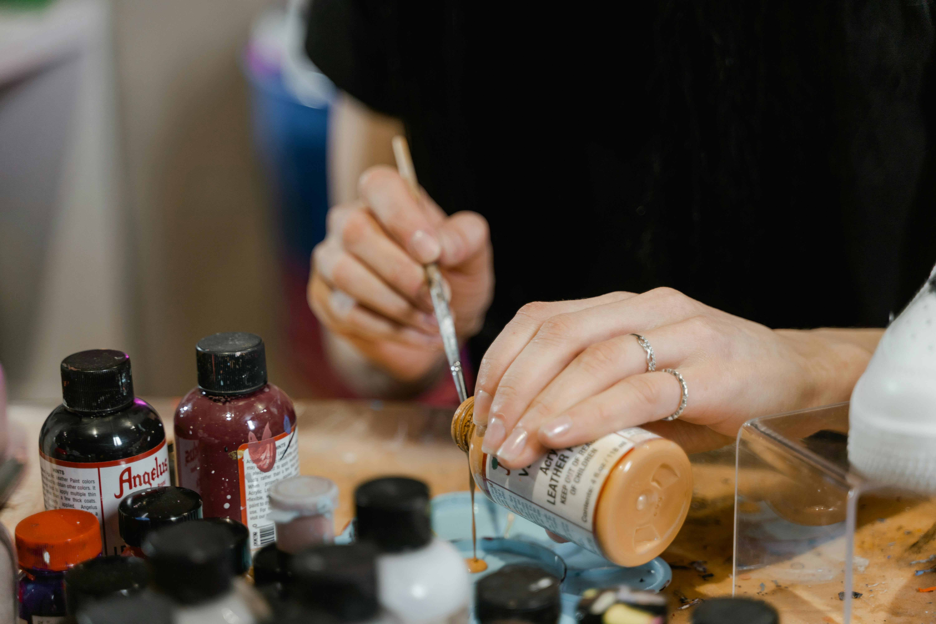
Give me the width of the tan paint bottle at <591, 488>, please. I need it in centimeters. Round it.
Around 4 centimeters.
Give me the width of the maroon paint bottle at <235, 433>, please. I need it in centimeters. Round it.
Around 5 centimeters.
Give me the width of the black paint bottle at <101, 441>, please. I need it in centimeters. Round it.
Around 5 centimeters.
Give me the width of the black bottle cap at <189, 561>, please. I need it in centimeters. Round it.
Around 3 centimeters.
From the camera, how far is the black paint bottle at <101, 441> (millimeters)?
Around 471 millimeters.
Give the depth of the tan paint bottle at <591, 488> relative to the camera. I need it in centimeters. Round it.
Around 42 centimeters.
